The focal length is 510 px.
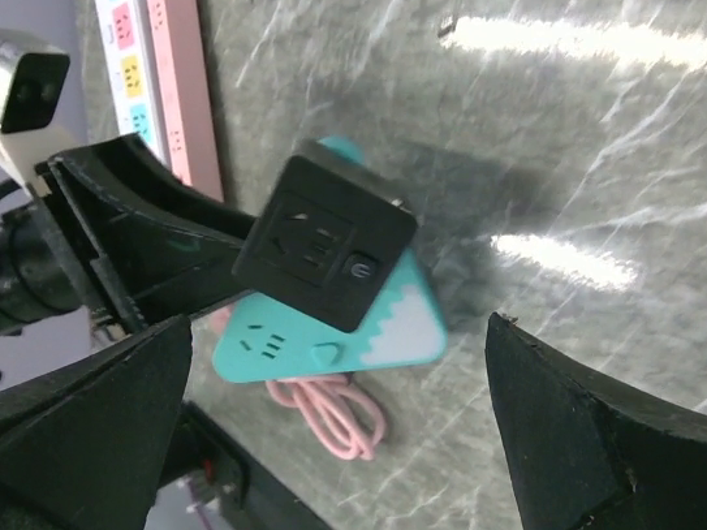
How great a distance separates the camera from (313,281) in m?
0.212

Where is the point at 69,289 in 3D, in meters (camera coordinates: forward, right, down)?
(0.271, -0.152, 0.013)

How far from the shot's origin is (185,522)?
2.310 feet

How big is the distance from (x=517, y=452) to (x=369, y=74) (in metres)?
0.259

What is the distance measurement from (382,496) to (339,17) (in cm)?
35.4

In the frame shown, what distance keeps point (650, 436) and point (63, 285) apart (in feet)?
0.922

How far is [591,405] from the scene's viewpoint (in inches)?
3.25

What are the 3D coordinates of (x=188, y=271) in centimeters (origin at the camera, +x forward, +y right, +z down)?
(26.2, -8.5, 0.3)

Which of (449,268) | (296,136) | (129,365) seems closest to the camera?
(129,365)

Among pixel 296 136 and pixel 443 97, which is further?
pixel 296 136

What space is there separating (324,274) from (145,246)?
10.5 cm

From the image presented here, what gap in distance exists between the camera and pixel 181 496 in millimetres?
694

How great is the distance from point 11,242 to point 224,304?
0.119 m

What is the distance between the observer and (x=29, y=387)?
92 mm

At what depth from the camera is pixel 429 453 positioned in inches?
14.17

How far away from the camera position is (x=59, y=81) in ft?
0.865

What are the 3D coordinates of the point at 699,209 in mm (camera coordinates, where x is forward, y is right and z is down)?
(216, 148, -24)

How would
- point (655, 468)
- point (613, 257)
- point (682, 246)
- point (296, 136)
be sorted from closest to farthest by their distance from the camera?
point (655, 468) < point (682, 246) < point (613, 257) < point (296, 136)

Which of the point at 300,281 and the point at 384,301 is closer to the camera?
the point at 300,281

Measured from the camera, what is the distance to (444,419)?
343 mm

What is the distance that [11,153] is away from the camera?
240 mm

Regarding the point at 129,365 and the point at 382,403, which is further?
the point at 382,403

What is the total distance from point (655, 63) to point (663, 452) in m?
0.209
